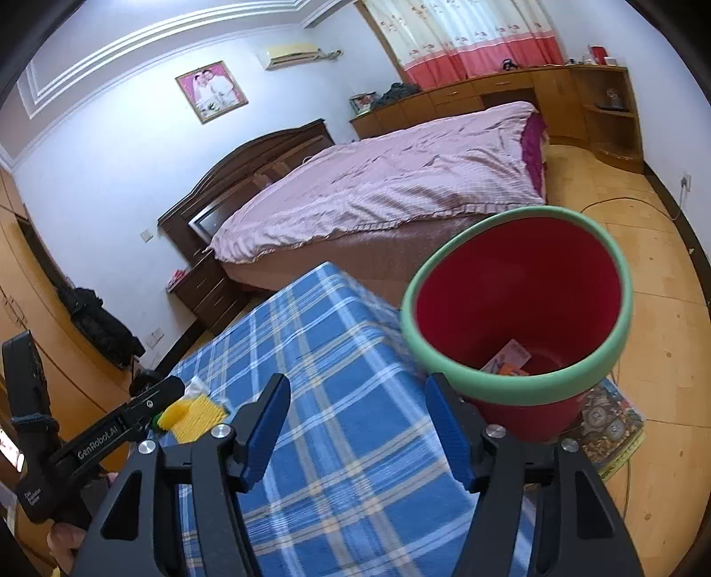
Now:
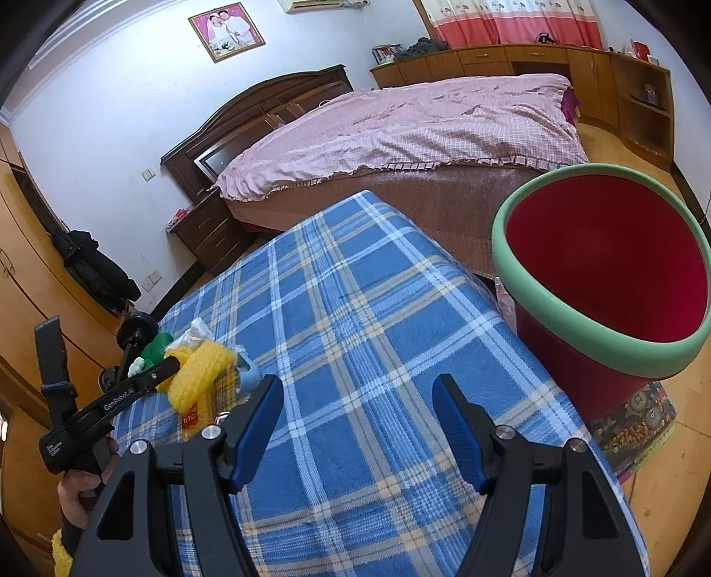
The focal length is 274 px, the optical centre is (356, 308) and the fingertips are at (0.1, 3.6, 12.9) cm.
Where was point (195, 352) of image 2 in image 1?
[195, 402]
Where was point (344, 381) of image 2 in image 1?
[294, 418]
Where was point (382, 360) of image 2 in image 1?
[318, 402]
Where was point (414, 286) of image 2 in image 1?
[346, 347]
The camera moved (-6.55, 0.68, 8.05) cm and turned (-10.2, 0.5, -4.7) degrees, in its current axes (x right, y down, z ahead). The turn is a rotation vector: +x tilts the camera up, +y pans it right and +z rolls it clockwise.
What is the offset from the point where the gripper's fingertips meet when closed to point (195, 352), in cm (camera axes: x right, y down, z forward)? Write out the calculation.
In image 1: (195, 402)
Lens distortion: too large to triangulate
Estimated depth ≈ 23.6 cm
Right of the camera ≈ -16.0 cm
Down from the camera ≈ 4.4 cm
Offset = (right, down, depth) − fingertips = (-16.0, 4.4, 23.6) − (0.1, 3.6, 12.9) = (-16.1, 0.8, 10.7) cm
Between the fingers? no
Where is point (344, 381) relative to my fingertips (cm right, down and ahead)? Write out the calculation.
In image 1: (294, 418)
Lens distortion: too large to triangulate
Estimated depth ≈ 19.8 cm
Right of the camera = (x − centre x) × depth ÷ focal length = (344 − 356) × 19.8 ÷ 274 = -0.9 cm
Down from the camera = (y − centre y) × depth ÷ focal length = (381 − 308) × 19.8 ÷ 274 = 5.3 cm
Offset = (right, down, depth) − fingertips = (-0.9, 5.3, 19.8) − (0.1, 3.6, 12.9) = (-1.0, 1.7, 6.9) cm
Between the fingers? no
